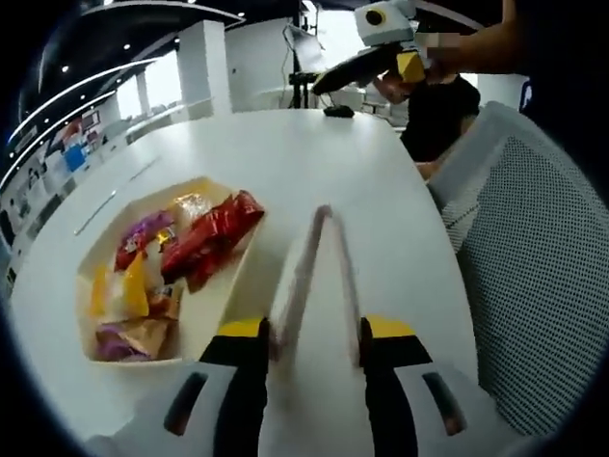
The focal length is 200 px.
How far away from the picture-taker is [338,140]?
38.4 cm

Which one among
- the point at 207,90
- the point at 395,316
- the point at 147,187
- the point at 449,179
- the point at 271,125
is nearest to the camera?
the point at 395,316

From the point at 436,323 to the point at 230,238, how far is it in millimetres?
162

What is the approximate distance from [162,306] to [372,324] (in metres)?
0.142

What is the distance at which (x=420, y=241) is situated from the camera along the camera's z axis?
17.4cm

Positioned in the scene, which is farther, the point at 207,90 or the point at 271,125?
the point at 207,90

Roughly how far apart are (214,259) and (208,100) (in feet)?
14.135

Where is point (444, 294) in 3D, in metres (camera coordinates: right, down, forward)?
(0.112, 0.053, 0.129)

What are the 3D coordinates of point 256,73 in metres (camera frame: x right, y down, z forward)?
(-1.131, -3.519, 3.567)

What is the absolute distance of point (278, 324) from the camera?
12.4 centimetres

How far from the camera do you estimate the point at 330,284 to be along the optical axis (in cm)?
14.6

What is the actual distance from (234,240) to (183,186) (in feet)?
0.411

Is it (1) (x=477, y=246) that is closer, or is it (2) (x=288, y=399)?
(2) (x=288, y=399)

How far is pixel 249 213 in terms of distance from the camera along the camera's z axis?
142 millimetres

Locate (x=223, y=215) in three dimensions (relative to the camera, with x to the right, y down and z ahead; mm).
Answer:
(-58, -9, 137)

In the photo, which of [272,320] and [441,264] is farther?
[441,264]

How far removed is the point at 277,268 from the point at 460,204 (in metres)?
0.224

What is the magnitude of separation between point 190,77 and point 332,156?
182.45 inches

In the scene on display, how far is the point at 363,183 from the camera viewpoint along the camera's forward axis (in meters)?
0.253

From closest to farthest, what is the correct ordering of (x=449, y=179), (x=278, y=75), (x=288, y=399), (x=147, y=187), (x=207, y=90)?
(x=288, y=399), (x=449, y=179), (x=147, y=187), (x=207, y=90), (x=278, y=75)

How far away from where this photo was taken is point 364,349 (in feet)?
0.315

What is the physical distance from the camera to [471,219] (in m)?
0.171

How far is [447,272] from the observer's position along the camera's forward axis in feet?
0.476
